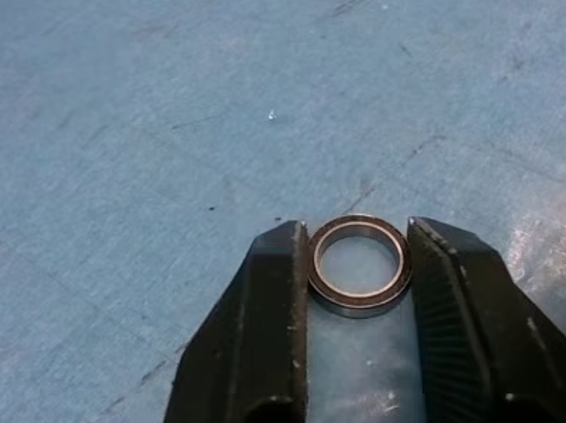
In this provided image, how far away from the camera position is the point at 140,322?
104 millimetres

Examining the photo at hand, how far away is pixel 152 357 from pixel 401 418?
0.143 ft

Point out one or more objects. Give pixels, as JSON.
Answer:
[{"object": "small metal ring", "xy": [359, 264]}]

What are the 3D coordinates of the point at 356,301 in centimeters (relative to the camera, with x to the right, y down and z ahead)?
(1.3, 1.6, 9.7)

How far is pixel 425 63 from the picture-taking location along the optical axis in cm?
14.1

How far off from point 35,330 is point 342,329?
0.187ft

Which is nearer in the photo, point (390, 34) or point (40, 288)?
point (40, 288)

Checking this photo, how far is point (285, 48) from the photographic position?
0.497 feet

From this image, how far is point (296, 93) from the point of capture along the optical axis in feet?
0.46

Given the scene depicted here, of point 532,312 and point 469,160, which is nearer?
point 532,312

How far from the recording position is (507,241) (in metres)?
0.10

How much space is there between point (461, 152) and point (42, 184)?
95 millimetres

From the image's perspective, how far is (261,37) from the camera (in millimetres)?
156

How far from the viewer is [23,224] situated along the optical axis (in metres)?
0.12

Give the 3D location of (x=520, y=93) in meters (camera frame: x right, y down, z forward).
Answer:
(0.057, -0.028, 0.130)

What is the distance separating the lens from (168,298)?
0.11m

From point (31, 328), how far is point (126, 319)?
0.02 metres

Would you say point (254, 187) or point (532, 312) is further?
point (254, 187)
